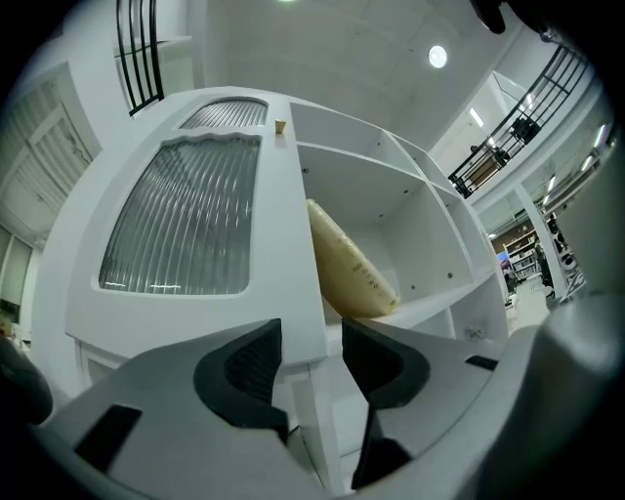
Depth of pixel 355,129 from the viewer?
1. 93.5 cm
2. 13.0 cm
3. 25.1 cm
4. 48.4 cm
4. 48.4 cm
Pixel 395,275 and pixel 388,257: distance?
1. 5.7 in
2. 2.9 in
2. 2.9 in
